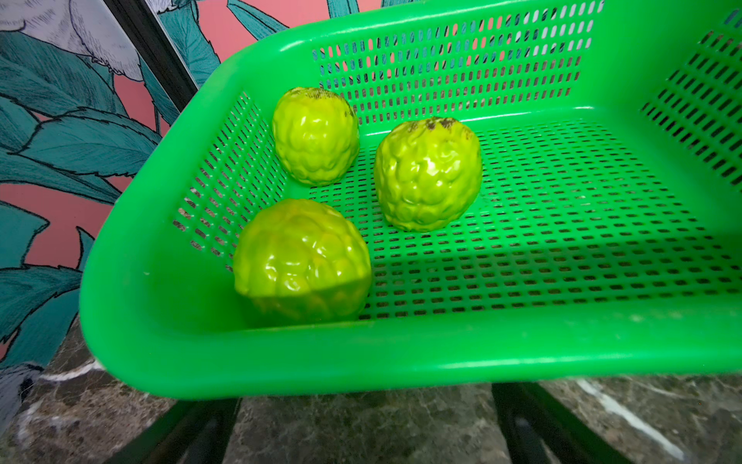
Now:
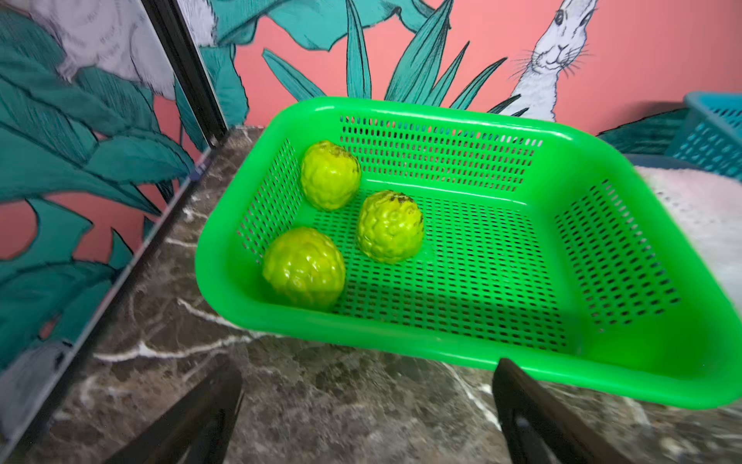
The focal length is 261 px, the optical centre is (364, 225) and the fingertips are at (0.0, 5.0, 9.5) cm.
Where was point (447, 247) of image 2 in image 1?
[502, 186]
